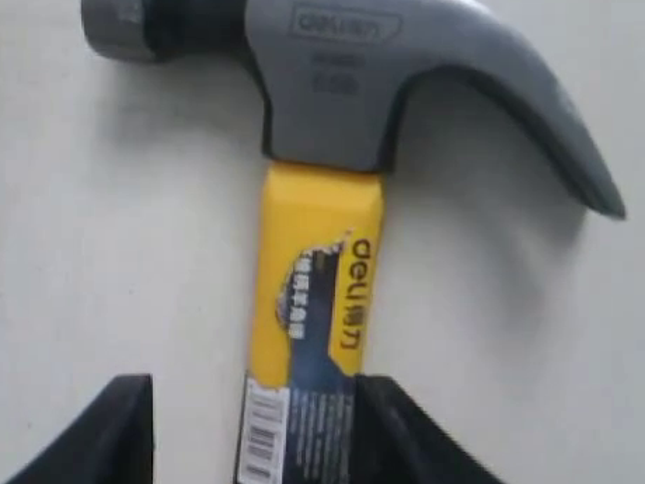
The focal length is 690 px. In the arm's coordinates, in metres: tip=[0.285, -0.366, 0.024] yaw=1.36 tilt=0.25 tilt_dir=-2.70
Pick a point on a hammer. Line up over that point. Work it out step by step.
Hammer: pixel (318, 279)
Where the gripper would land: (271, 388)
Error right in the image ~ 0.009 m
Error up in the image ~ 0.021 m
Image right, in the arm's axes = (cos(yaw), sin(yaw)) = (cos(1.36), sin(1.36)) = (0.209, 0.978)
Image up, in the arm's axes = (-sin(yaw), cos(yaw)) = (-0.978, 0.209)
Move = error right * image right + error up * image up = 0.009 * (0.209, 0.978) + 0.021 * (-0.978, 0.209) = (-0.019, 0.013) m
Target = tip + move = (0.285, -0.366) + (-0.019, 0.013) = (0.266, -0.353) m
Distance to move = sqrt((-0.019)**2 + 0.013**2) = 0.023 m
Lined up to begin with (within 0.02 m)? 0.023 >= 0.02, so no
